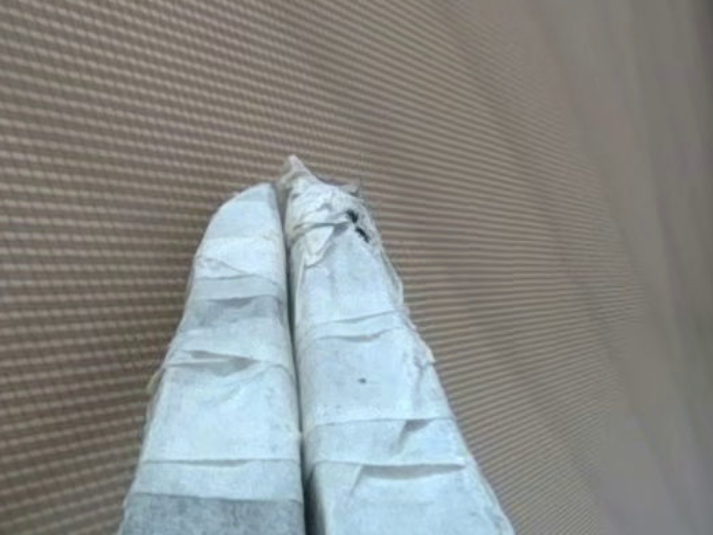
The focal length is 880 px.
* **the spot at pixel (156, 112)/the spot at pixel (18, 52) farther from lens:** the spot at pixel (156, 112)
* **distance from camera to the spot at pixel (15, 319):** 11.9 cm
* **camera depth of the spot at pixel (51, 147):** 12.5 cm
